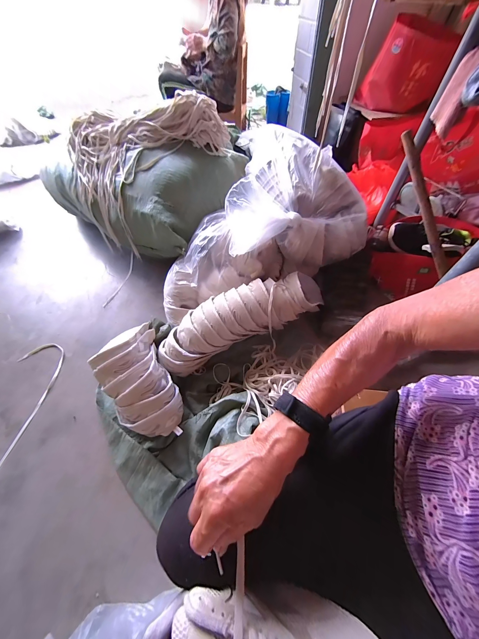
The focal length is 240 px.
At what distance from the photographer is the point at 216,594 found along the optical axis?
242 millimetres

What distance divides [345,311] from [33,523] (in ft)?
3.410

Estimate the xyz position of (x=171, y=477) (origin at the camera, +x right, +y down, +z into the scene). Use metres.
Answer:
(-0.178, 0.413, 0.619)

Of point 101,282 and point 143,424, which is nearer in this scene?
point 143,424

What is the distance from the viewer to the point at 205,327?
27.48 inches

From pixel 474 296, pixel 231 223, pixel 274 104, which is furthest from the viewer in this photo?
pixel 274 104

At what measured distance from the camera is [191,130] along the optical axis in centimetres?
81.0

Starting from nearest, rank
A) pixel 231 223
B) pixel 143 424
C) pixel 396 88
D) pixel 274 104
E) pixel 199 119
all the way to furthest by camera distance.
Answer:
pixel 143 424, pixel 231 223, pixel 199 119, pixel 396 88, pixel 274 104

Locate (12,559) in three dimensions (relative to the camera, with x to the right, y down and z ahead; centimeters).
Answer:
(-53.3, 56.4, 55.3)

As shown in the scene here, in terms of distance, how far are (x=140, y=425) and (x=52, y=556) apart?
0.347 metres

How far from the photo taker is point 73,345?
2.833 ft

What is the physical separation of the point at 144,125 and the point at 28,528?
3.958ft

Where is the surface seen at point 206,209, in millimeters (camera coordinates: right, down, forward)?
(-123, -414, 890)

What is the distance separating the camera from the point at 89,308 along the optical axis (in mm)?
959

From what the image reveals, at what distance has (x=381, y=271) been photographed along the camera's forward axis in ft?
2.867

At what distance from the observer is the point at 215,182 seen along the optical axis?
88.8 cm

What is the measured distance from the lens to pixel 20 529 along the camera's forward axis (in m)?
0.580

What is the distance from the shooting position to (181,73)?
57.33 inches

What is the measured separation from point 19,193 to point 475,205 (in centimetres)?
230.2

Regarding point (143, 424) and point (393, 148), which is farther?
point (393, 148)

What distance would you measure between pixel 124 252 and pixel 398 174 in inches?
48.24

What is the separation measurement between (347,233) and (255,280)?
0.329 m

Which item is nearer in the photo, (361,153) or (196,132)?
(196,132)
